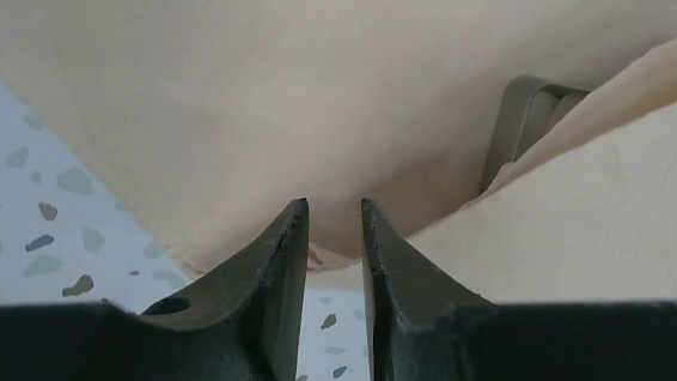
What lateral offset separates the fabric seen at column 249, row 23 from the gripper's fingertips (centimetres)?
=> left 5.0 cm
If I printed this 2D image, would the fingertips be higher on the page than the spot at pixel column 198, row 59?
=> no
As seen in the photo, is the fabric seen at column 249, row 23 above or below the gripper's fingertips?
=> above
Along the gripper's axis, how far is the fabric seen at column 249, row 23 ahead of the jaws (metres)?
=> 0.122 m
